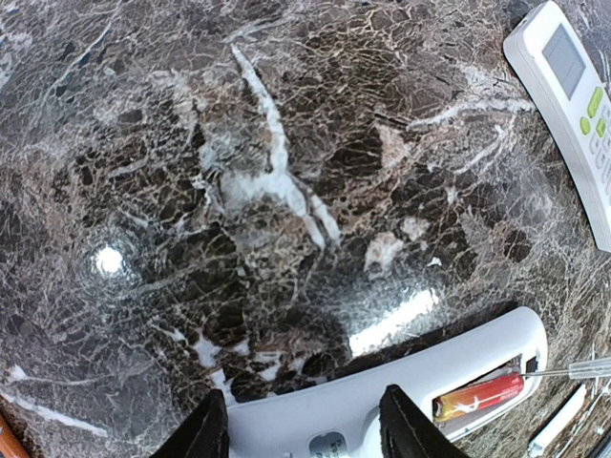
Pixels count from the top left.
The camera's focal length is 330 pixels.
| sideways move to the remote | Right by 11 cm |
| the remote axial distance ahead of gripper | 6 cm |
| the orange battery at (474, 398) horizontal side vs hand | Right |
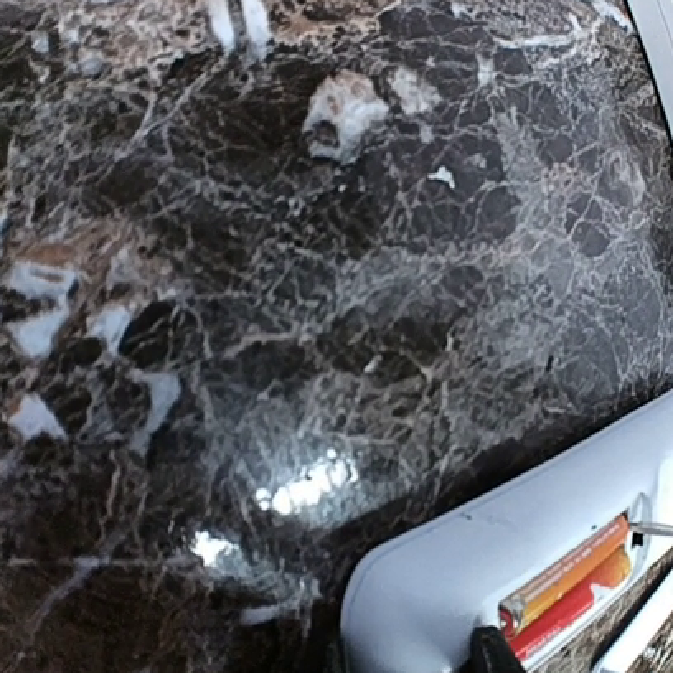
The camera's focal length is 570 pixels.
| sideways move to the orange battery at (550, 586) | Right by 3 cm |
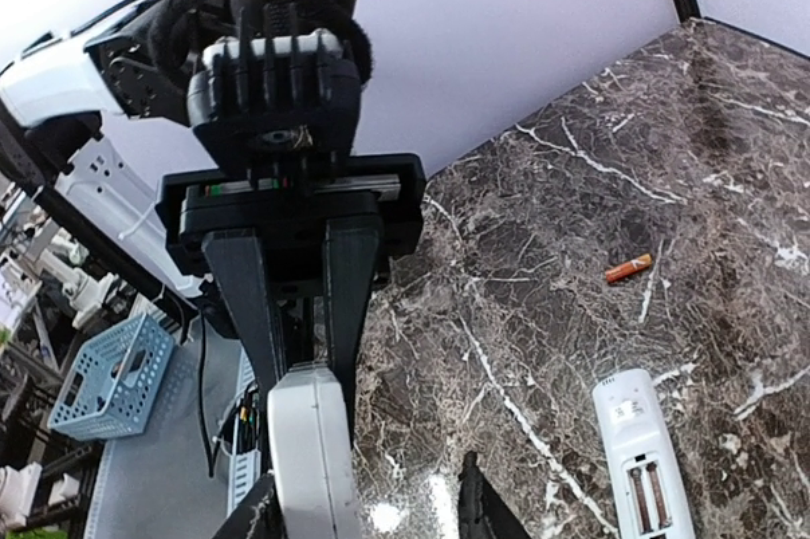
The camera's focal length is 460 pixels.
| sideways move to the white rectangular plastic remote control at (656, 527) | Right by 17 cm |
